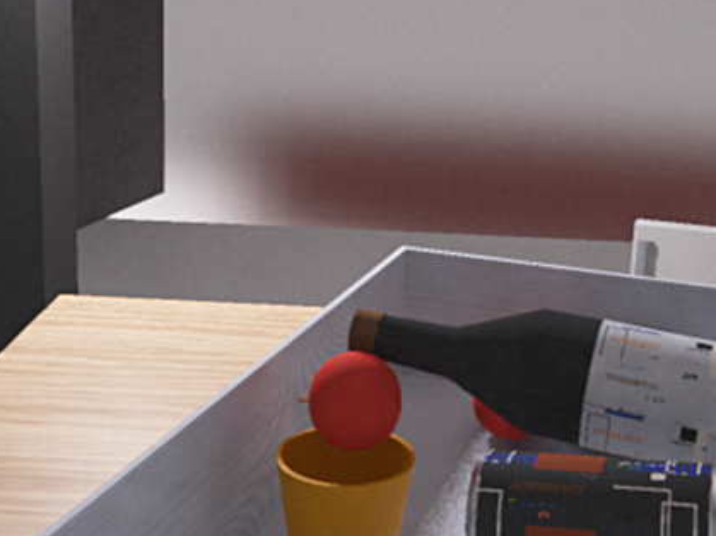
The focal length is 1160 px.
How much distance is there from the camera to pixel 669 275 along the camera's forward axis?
1.932 meters

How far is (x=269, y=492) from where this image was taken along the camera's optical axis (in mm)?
777

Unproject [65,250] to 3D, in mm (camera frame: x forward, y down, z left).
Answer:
(1809, -28, 450)

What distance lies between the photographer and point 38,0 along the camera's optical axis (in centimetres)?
161.1

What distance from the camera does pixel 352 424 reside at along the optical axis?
2.248ft

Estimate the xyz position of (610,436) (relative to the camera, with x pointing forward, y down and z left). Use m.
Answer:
(0.662, 0.096, -0.144)

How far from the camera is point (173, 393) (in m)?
0.994

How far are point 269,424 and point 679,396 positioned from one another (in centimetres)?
26.5

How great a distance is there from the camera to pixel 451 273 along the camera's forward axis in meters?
1.000

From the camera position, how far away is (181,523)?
0.658 meters

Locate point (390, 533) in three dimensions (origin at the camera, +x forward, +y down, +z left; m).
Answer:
(0.689, 0.155, -0.019)

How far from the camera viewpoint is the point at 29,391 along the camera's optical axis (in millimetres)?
989

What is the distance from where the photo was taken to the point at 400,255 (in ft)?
3.266
